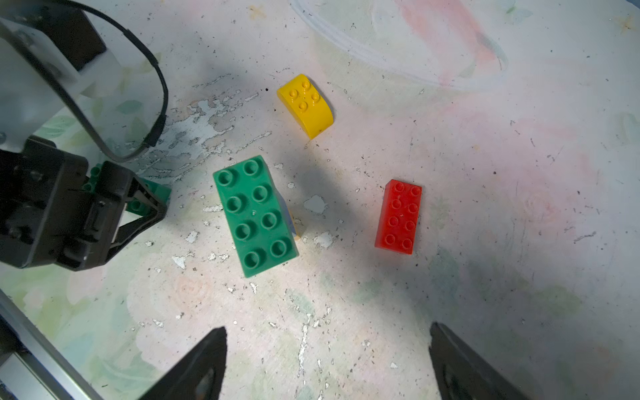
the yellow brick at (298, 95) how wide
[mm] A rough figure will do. 34 millimetres
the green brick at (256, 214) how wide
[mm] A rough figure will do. 34 millimetres
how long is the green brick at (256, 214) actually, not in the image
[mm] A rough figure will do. 62 millimetres
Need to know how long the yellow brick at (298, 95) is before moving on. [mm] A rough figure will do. 60 millimetres
